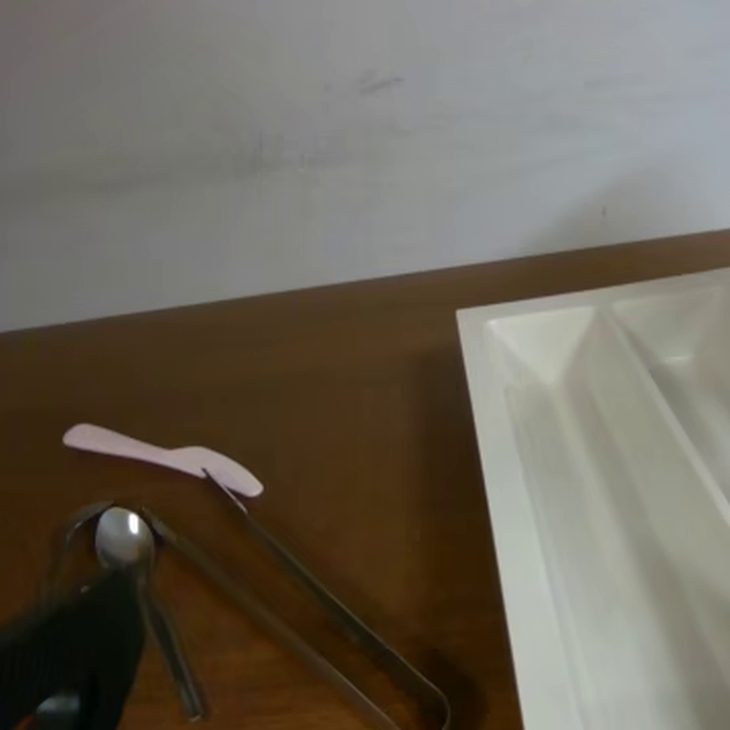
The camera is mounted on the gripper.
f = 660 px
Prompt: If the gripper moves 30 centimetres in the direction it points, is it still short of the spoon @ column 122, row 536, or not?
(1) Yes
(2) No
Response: 2

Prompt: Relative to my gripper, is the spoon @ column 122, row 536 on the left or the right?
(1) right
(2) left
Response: 2

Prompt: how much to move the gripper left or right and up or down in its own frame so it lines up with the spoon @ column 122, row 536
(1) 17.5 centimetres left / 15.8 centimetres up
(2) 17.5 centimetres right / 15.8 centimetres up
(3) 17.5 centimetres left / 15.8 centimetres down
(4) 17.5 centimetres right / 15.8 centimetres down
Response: 3

